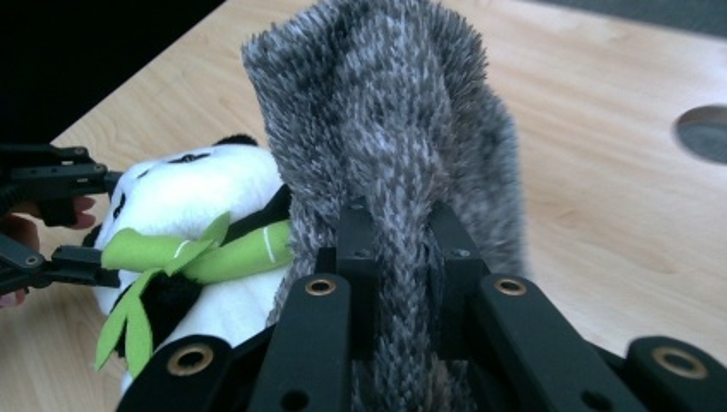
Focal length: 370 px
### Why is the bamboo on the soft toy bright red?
The bamboo on the toy isn't red; it is green.

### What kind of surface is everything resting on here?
It is a light wood-grain tabletop.

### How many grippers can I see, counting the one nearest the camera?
Two grippers

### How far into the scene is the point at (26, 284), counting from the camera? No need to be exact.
19 cm.

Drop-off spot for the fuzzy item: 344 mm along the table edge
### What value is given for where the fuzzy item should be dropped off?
344 mm

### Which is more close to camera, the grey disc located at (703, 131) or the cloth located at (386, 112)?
The cloth.

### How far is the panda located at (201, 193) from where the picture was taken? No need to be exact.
19 cm.

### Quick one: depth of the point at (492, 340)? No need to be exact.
6 cm.

